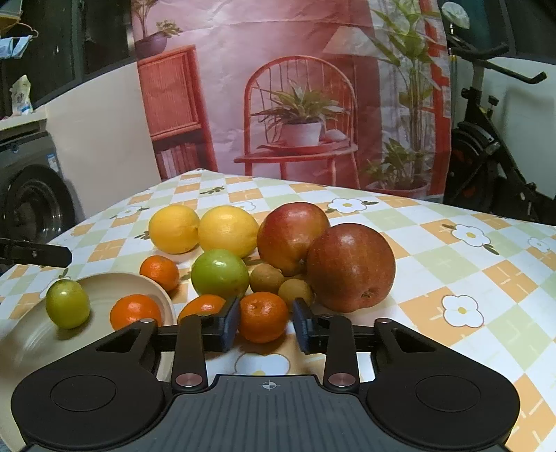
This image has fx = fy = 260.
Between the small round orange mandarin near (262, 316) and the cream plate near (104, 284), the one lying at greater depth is the cream plate.
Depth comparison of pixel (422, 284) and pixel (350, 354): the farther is pixel (422, 284).
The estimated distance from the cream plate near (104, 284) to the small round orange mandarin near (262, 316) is 16.9cm.
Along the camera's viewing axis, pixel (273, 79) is 73.6cm out.
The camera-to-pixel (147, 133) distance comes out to 101.8cm.
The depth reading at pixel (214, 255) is 19.9cm.
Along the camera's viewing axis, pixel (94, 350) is 6.1cm out.
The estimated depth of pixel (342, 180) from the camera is 94.9cm.
